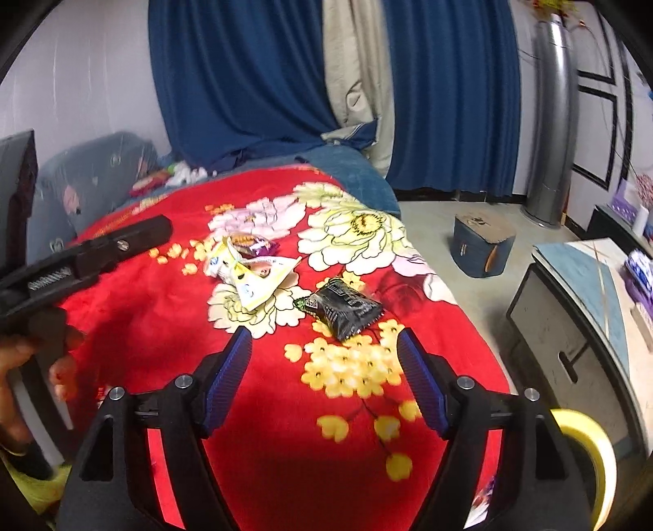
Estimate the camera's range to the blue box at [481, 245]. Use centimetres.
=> 96.0 cm.
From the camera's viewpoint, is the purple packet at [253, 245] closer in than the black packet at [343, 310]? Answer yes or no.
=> No.
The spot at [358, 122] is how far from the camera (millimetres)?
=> 1304 mm.
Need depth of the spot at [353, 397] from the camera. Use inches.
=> 5.9 in.
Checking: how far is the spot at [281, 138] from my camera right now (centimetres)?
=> 142.9 cm.
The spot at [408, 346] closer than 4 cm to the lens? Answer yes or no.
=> No.
